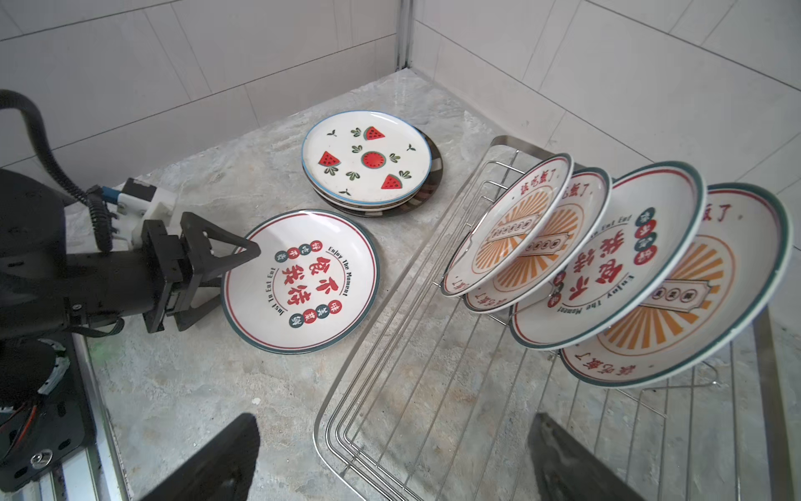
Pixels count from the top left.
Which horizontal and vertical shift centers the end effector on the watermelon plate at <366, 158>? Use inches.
1.0 in left, 1.3 in up
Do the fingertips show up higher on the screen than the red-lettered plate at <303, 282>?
No
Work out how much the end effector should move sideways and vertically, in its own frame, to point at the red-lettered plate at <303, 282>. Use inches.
4.2 in left, 3.9 in down
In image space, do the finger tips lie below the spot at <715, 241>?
Yes
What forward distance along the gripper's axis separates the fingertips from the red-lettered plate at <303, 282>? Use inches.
About 10.7 in
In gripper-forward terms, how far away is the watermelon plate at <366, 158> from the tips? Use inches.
About 16.8 in
